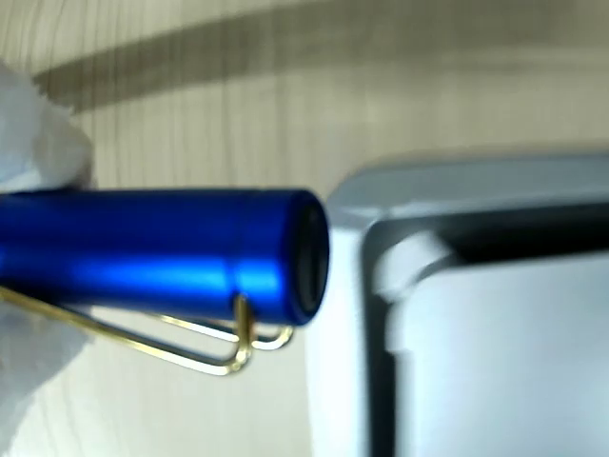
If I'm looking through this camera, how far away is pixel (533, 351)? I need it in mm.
About 101 millimeters from the camera.

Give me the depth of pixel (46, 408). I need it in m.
It's about 0.116 meters away.

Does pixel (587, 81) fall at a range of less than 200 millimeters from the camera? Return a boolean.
true

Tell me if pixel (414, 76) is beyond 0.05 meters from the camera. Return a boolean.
true

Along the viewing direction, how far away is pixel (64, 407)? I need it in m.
The depth is 0.116 meters.

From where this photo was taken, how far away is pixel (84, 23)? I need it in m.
Roughly 0.113 meters from the viewpoint.

